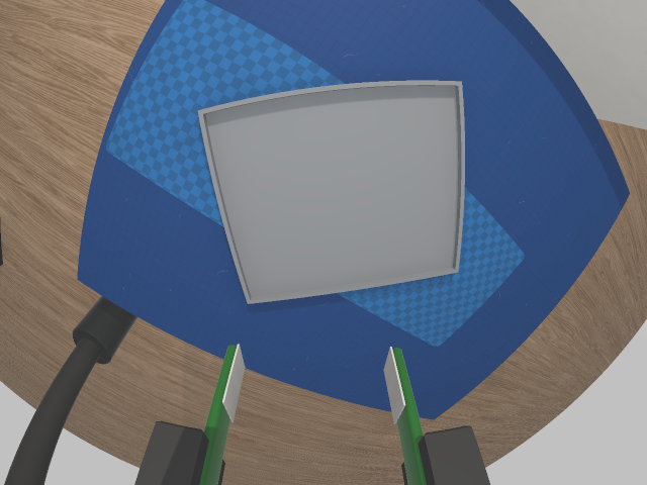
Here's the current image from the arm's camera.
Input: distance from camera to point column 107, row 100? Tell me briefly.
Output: The distance from the camera to point column 107, row 100 is 89.0 cm.
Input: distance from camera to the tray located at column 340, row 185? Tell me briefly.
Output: The distance from the camera to the tray located at column 340, row 185 is 30.7 cm.
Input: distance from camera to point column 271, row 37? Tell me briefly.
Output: The distance from the camera to point column 271, row 37 is 23.8 cm.
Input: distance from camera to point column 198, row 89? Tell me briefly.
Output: The distance from the camera to point column 198, row 89 is 25.4 cm.
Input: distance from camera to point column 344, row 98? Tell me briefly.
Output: The distance from the camera to point column 344, row 98 is 26.7 cm.
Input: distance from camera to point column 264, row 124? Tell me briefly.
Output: The distance from the camera to point column 264, row 124 is 27.4 cm.
